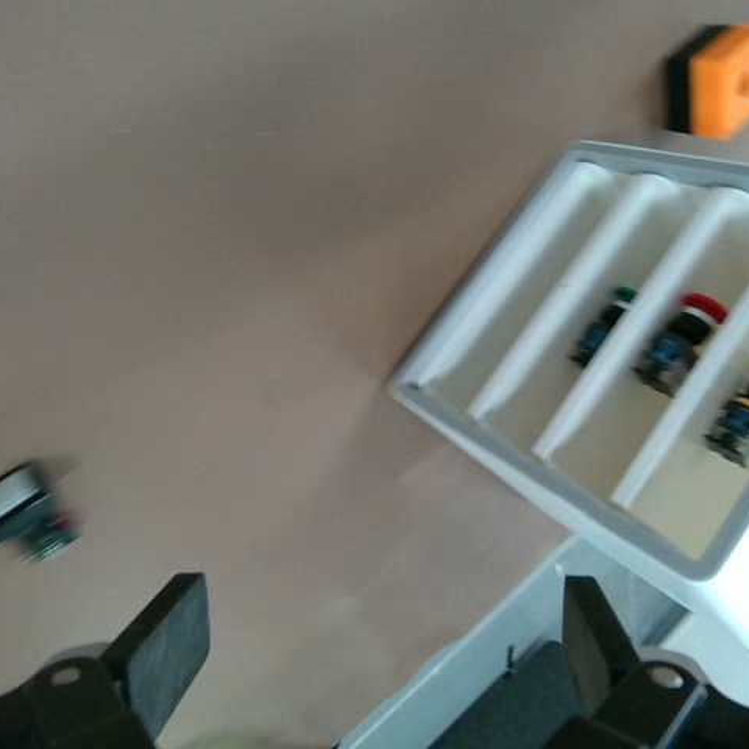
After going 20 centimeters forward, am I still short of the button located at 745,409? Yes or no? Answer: Yes
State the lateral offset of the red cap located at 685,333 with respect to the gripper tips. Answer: Right by 21.4 centimeters
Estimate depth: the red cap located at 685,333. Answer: 47.0 centimeters
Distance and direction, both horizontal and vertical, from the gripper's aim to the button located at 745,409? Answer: Right by 24.4 centimeters / up by 1.8 centimeters
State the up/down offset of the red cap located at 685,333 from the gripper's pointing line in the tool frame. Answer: Up by 7.3 centimeters
